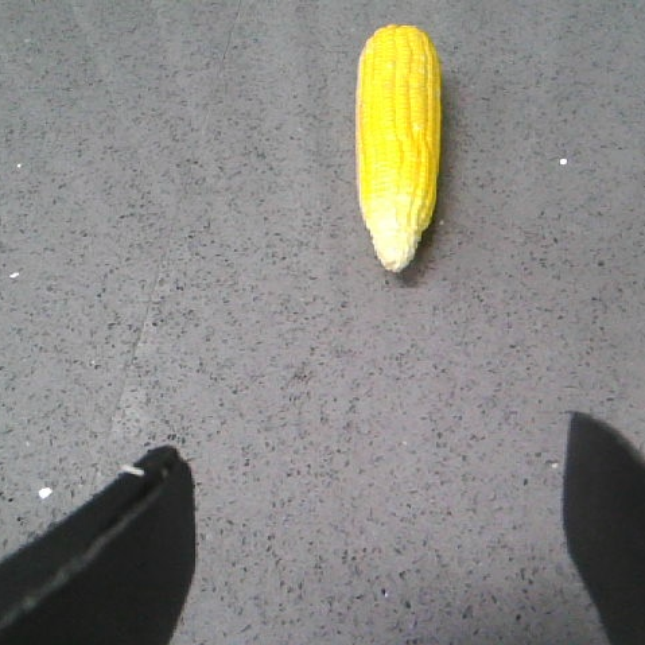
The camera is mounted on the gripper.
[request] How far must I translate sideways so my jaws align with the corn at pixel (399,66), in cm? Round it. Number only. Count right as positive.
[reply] +1
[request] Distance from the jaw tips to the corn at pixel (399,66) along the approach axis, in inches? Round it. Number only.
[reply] 12
